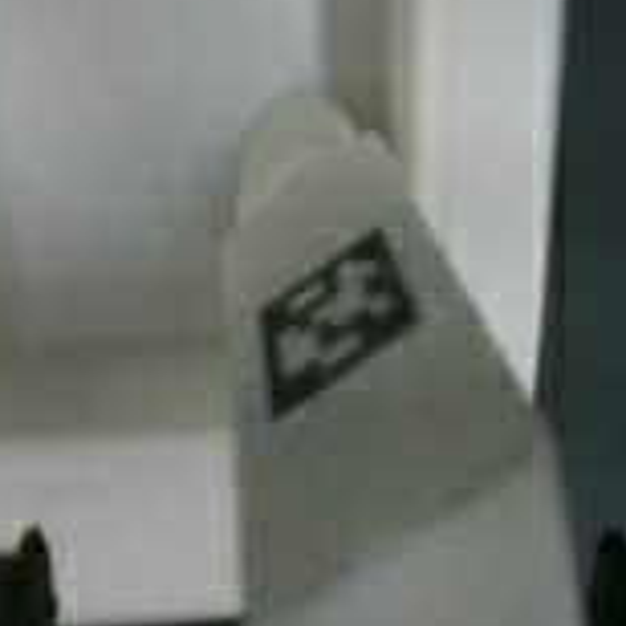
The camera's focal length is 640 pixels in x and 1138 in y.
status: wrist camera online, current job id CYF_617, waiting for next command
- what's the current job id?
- the current job id is CYF_617.
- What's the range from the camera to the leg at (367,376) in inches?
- about 3.0 in
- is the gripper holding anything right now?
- nothing that i can see
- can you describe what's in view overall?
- there's a big pale, angular object with a rounded top in the middle, and it has a black-and-white square-patterned marker on it. behind it are plain white and grey surfaces, with a dark area on the right. the picture is pretty blurry, and dark tips poke in at the two bottom corners.
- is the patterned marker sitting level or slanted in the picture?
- it's slanted, rising toward the right.
